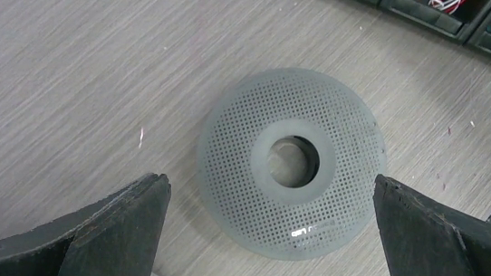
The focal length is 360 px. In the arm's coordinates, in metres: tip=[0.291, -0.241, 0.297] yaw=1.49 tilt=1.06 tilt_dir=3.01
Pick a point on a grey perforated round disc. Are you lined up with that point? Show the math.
Grey perforated round disc: pixel (282, 223)
Going straight down, the gripper lands at: (252, 194)
Error right in the picture ≈ 0.030 m
Error up in the picture ≈ -0.028 m
Picture right, in the arm's axes = (cos(yaw), sin(yaw)) = (cos(1.49), sin(1.49)) = (0.081, 0.997)
Picture up, in the arm's axes = (-sin(yaw), cos(yaw)) = (-0.997, 0.081)
Move = error right * picture right + error up * picture up = 0.030 * (0.081, 0.997) + (-0.028) * (-0.997, 0.081) = (0.030, 0.028) m
Goal = tip + move = (0.291, -0.241) + (0.030, 0.028) = (0.321, -0.213) m
Length of the move = sqrt(0.030^2 + 0.028^2) = 0.041 m
Lined up (within 0.02 m)? 0.041 >= 0.02, so no
